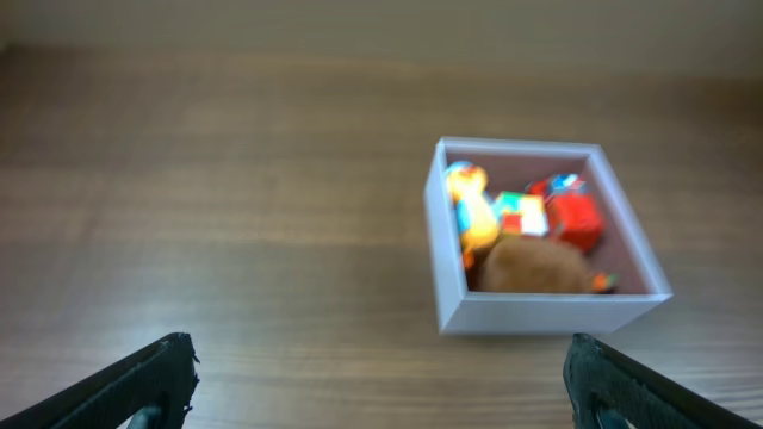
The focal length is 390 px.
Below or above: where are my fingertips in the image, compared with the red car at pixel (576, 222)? Below
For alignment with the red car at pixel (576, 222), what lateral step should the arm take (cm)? Right by 20.8 centimetres
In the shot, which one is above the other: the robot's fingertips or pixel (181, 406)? The robot's fingertips
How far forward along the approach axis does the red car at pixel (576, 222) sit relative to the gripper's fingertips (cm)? Approximately 29.7 centimetres
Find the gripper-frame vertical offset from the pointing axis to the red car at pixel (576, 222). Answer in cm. Down by 11.5 centimetres
